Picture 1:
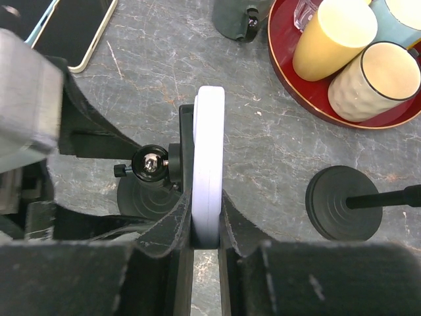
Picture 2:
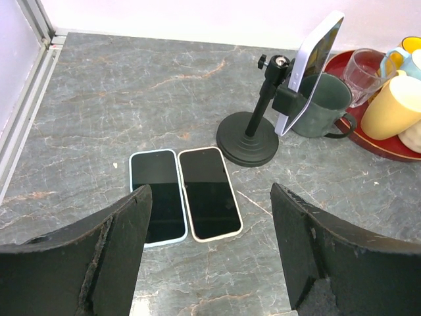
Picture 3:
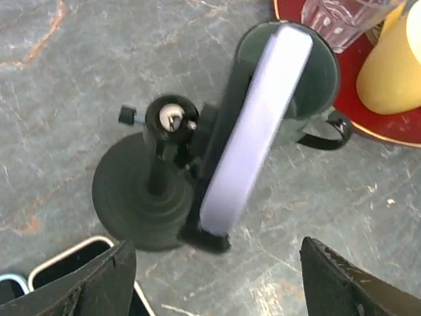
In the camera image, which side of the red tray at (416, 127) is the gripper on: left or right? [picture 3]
left
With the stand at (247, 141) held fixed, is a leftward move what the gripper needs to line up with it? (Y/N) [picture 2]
N
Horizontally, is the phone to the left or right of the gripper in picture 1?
left
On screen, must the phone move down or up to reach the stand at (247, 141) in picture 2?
up
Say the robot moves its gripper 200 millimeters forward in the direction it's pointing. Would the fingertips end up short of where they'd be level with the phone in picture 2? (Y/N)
N
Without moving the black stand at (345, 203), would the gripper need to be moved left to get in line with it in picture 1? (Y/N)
N
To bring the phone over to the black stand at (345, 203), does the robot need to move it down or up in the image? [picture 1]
down
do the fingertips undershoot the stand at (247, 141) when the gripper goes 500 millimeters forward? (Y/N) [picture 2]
N
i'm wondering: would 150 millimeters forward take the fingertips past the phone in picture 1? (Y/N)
N
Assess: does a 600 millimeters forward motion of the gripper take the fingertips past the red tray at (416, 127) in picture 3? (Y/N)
Y
